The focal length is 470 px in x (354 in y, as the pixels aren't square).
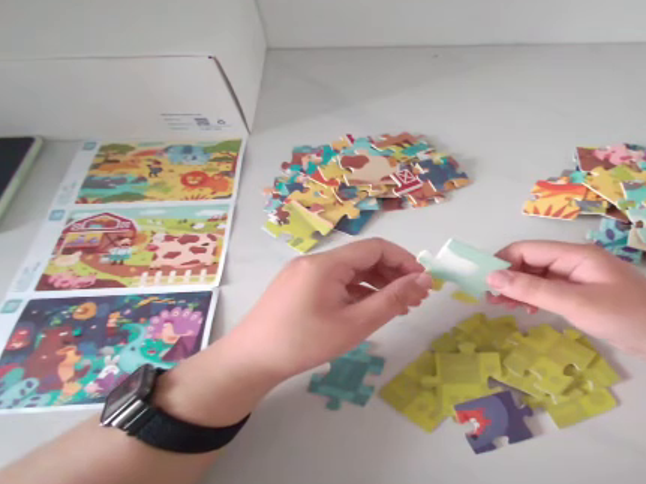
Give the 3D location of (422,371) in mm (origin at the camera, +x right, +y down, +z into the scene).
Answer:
(78, 133, 356)

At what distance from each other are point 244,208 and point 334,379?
239 mm

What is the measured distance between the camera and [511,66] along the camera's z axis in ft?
1.969

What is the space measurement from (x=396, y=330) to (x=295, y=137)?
310 millimetres

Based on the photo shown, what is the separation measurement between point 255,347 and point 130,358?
175 mm

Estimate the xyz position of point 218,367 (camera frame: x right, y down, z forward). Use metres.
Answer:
(-0.056, 0.094, 0.281)

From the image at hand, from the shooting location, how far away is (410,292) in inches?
11.54

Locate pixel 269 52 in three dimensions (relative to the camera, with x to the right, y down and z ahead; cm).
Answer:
(-6.7, -34.6, 67.8)

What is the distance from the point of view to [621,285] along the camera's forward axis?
0.267m

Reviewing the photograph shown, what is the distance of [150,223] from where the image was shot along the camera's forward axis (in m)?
0.499

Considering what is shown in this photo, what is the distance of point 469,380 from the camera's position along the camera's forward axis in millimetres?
343

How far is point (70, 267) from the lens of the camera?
47.9 centimetres

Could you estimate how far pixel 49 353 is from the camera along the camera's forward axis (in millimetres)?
422

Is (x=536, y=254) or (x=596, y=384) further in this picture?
(x=596, y=384)

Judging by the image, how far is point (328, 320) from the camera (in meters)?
0.279

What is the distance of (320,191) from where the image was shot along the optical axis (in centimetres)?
46.0

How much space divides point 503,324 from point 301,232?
0.212 meters

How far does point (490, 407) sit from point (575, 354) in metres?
0.087

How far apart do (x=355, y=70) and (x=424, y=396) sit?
0.536 metres
